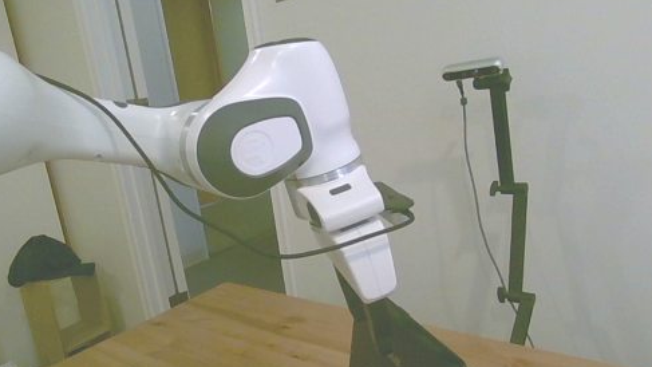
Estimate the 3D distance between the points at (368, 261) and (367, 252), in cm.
0.9
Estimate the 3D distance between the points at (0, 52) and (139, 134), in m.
0.160
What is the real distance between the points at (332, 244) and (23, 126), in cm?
31.3
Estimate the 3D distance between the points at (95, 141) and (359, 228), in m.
0.267
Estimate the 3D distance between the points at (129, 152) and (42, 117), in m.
0.109
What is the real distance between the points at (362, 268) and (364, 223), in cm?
4.4
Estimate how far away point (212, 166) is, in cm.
46.0
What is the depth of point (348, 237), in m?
0.498
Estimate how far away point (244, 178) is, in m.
0.465
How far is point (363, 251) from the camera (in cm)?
49.7
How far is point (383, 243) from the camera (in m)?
0.500
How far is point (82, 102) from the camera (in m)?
0.497
